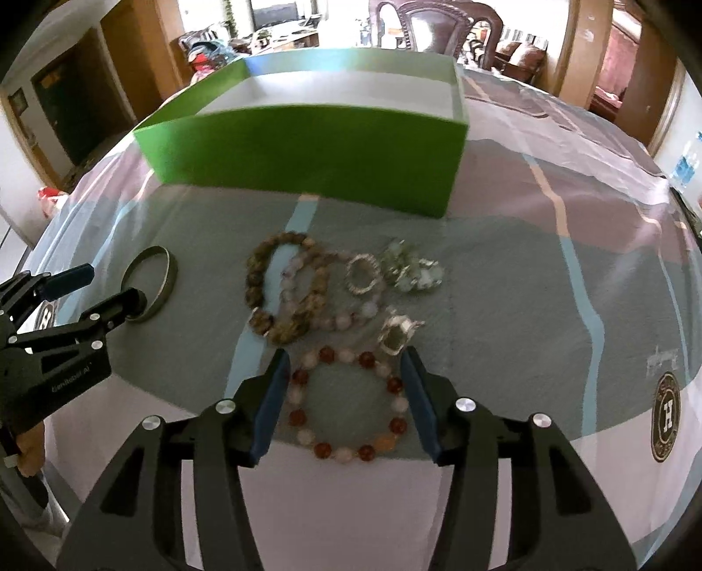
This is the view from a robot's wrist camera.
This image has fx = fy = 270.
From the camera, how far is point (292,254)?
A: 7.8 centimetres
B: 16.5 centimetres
B
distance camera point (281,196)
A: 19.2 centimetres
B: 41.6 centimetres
A
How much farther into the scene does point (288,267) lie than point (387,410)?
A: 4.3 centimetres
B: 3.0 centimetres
A
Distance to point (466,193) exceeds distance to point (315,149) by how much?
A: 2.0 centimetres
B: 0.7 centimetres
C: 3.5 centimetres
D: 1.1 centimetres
C
